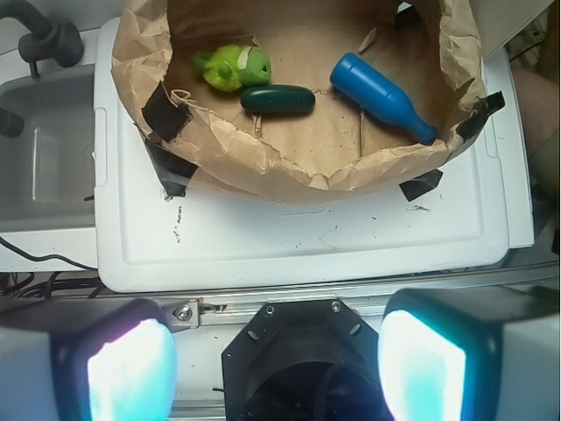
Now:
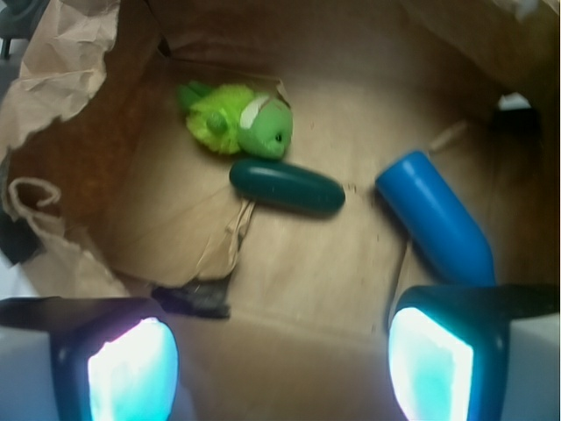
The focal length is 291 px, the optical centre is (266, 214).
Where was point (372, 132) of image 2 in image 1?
[321, 53]
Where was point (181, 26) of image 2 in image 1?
[180, 17]
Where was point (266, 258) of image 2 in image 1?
[278, 149]
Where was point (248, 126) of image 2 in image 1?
[244, 67]
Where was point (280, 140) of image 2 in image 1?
[265, 70]
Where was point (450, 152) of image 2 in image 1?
[373, 49]
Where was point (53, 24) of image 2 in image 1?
[135, 28]
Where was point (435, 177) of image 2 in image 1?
[363, 65]
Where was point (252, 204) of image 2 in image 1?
[259, 117]
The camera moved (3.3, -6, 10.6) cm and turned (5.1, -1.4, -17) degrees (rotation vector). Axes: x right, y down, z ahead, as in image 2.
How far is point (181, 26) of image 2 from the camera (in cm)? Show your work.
Same point in image 1: (180, 17)
Lens distortion: too large to triangulate
Estimated depth ≈ 17.3 cm
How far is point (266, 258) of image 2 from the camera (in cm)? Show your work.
Same point in image 1: (278, 149)
Lens distortion: small
With the camera's turn undone = (278, 149) rotated by (-5.1, 1.4, 17) degrees = (299, 183)
Parallax in y = 183 − 258 = -75 px
Pixels from centre = 183 − 214 = -31 px
Depth = (focal length × move down − pixels from centre × move ahead) ÷ parallax = (291 × (-6) − (-31) × 10.6) ÷ (-75) = (-1746 − (-328.6)) ÷ (-75) = -1417.4 ÷ (-75) = 18.9 cm
